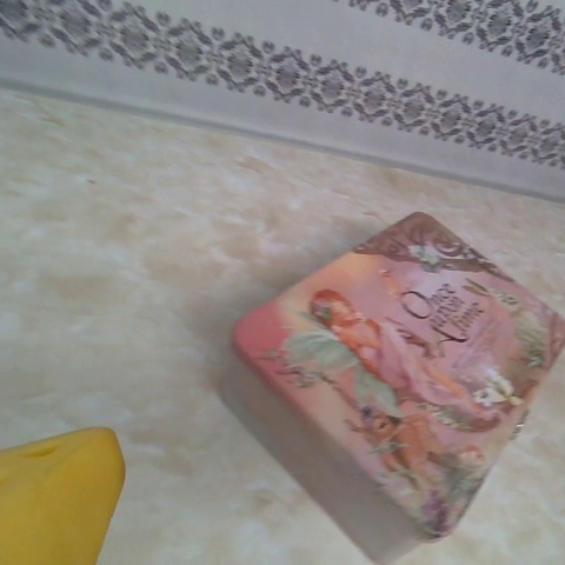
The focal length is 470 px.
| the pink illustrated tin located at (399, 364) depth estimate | 0.32 m. |
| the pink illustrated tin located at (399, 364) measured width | 0.18 m. |
